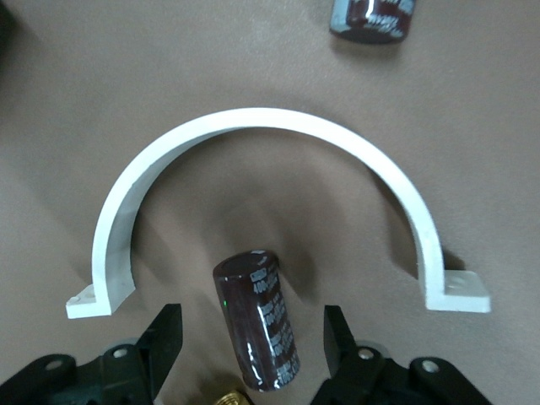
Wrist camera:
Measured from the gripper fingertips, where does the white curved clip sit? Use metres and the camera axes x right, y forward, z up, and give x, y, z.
0.087, -0.024, 0.026
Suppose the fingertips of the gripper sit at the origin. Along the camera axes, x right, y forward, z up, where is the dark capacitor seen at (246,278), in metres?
-0.001, -0.018, 0.030
